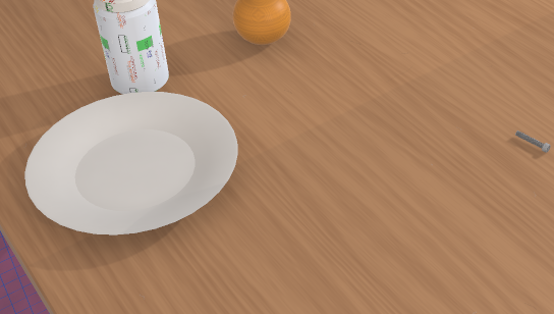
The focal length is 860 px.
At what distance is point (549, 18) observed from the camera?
1.063m

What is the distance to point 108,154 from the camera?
91.7 cm

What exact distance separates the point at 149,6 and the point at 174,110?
0.114m

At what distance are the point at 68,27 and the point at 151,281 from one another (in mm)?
446

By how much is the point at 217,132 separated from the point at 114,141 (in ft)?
0.366

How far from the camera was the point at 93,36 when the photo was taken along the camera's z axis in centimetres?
108.9

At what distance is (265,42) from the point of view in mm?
1033

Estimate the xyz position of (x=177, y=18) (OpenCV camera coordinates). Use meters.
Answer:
(-0.126, -0.176, 1.108)

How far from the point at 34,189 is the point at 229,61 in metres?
0.288

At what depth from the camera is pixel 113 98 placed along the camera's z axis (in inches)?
37.85

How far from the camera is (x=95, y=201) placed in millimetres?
867

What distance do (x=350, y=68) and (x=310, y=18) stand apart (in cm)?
11.8

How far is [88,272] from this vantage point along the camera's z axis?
0.804 m

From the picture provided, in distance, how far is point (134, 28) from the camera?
0.927 metres

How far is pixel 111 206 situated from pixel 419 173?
1.011 feet

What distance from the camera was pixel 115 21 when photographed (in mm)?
919

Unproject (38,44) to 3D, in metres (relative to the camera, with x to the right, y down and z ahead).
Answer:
(-0.294, -0.139, 1.082)

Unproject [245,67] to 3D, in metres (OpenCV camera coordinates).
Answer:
(-0.037, -0.105, 1.023)
